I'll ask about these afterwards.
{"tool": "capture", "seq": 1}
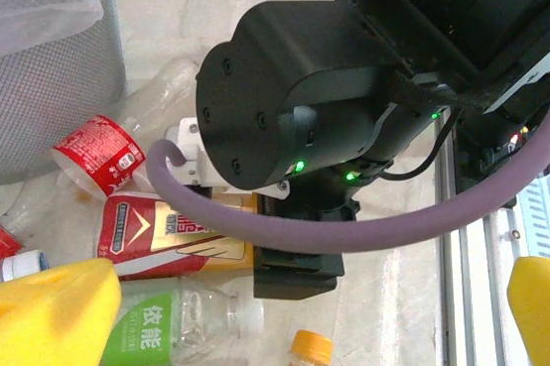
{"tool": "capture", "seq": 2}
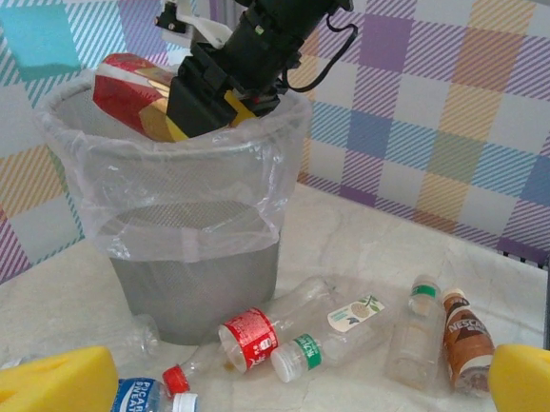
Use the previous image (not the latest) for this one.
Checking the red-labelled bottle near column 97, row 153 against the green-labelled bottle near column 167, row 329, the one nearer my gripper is the green-labelled bottle.
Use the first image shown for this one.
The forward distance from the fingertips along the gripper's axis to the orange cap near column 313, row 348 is 11.6cm.
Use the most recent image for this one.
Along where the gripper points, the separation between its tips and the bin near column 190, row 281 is 26.7cm.
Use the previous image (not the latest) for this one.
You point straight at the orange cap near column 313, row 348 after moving 0.3cm to the right and 19.2cm down.
